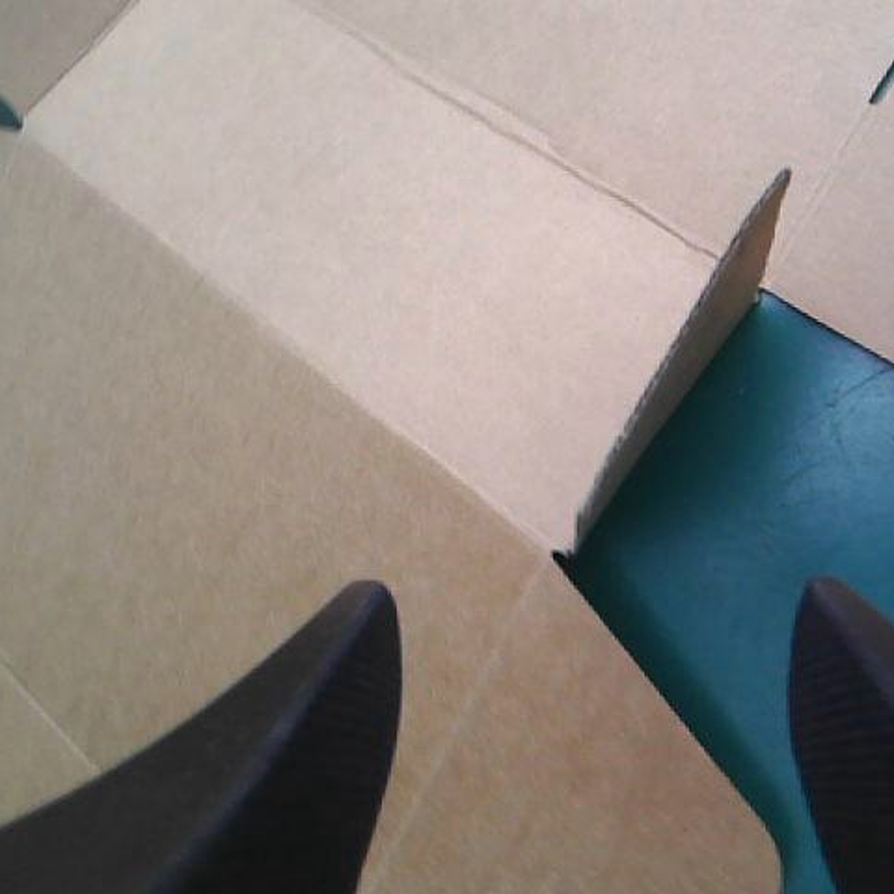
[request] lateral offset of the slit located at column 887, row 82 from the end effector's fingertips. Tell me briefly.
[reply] About 0.088 m right.
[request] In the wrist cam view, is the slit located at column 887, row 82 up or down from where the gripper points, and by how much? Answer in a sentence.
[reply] Go 0.065 m up.
